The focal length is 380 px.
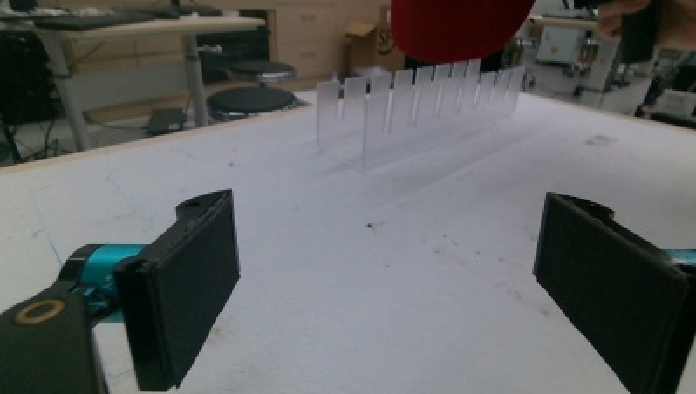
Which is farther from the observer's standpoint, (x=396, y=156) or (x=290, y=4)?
(x=290, y=4)

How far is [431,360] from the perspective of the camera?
0.557 feet

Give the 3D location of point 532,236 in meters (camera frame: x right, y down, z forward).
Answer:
(0.130, 0.028, 0.265)

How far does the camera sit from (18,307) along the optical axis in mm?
61

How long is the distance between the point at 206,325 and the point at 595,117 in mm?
653

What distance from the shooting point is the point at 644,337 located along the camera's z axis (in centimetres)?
6.7

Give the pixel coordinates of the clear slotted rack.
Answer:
(416, 110)

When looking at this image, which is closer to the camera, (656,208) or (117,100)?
(656,208)

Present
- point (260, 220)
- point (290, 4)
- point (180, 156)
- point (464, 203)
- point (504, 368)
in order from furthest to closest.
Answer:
1. point (290, 4)
2. point (180, 156)
3. point (464, 203)
4. point (260, 220)
5. point (504, 368)

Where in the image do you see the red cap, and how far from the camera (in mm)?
(454, 18), 357 mm

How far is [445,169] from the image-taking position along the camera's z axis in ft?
1.18

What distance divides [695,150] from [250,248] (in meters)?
0.54

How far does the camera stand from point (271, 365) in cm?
16.3

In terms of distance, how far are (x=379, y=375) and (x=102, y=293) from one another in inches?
4.84

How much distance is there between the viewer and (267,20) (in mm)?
2407

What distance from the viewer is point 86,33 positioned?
1077mm

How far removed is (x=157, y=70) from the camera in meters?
1.63

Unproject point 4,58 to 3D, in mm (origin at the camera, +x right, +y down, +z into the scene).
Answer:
(-1657, -669, 1797)

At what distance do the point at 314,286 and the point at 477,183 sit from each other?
19.6cm
